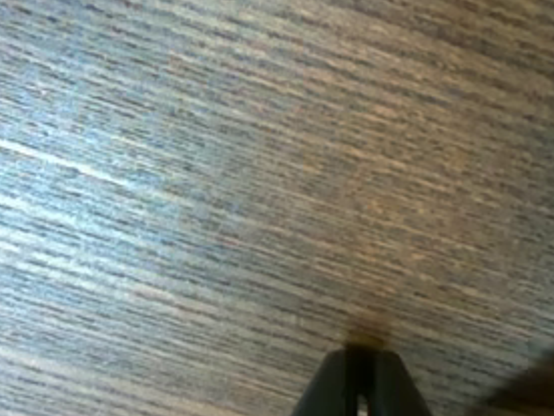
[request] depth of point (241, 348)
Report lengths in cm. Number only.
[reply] 10.3
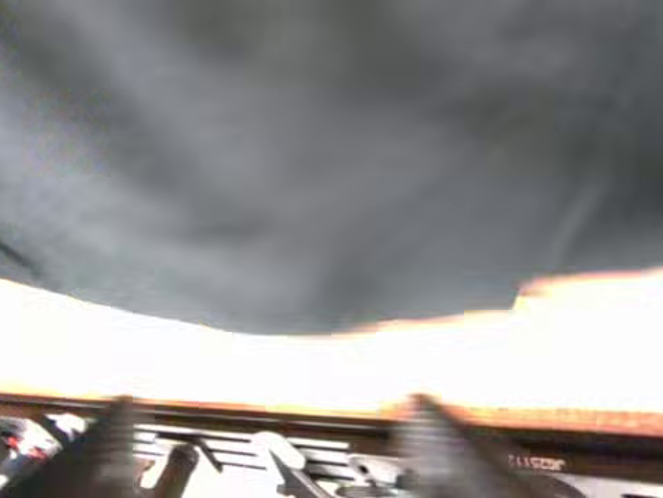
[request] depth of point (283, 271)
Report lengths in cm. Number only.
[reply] 23.6
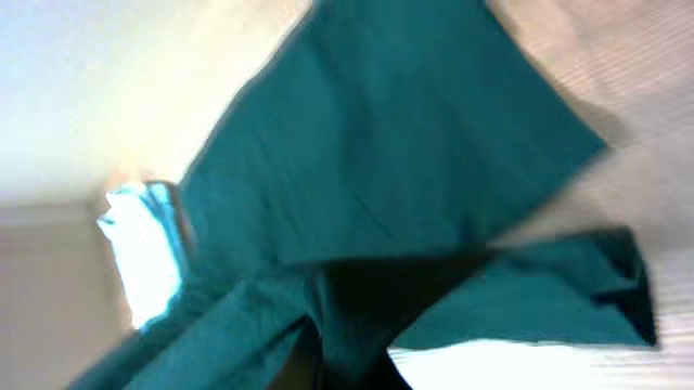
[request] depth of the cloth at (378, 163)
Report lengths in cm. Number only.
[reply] 33.8
